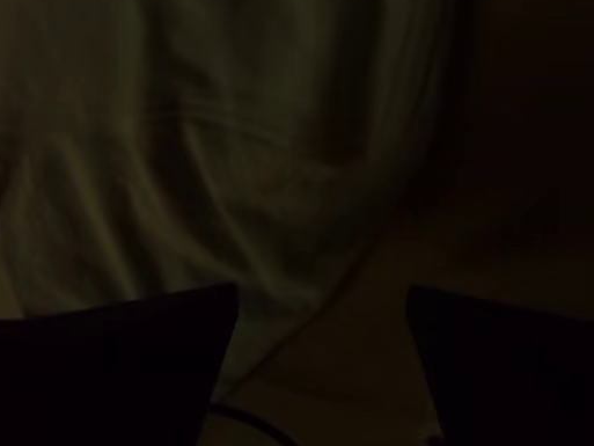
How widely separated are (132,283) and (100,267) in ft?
0.054

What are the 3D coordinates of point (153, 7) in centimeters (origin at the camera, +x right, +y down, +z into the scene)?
(-4.4, -6.3, 10.0)

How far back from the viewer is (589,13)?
0.076 metres

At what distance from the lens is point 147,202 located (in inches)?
5.21

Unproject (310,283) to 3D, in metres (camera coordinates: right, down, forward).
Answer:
(0.005, 0.020, 0.134)

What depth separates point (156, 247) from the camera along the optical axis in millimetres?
141

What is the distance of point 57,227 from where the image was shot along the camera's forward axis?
0.149m

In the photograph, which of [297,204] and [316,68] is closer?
[316,68]

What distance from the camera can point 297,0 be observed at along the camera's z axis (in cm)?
9.2

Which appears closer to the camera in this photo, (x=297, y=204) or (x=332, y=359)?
(x=297, y=204)

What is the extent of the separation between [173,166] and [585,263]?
14.3 centimetres

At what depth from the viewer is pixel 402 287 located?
128mm

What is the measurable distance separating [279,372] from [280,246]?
64 millimetres

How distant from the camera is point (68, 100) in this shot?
120 mm

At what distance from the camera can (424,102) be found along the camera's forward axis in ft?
0.323

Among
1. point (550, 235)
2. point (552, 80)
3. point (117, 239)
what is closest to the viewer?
point (552, 80)

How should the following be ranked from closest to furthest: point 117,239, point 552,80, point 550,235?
point 552,80 < point 550,235 < point 117,239

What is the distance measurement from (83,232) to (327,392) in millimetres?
121

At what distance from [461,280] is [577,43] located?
0.083 m

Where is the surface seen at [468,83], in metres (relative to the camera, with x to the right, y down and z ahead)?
(0.045, -0.037, 0.094)

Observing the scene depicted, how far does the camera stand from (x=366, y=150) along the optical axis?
0.108 meters

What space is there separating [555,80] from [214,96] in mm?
98

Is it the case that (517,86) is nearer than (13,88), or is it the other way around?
(517,86)
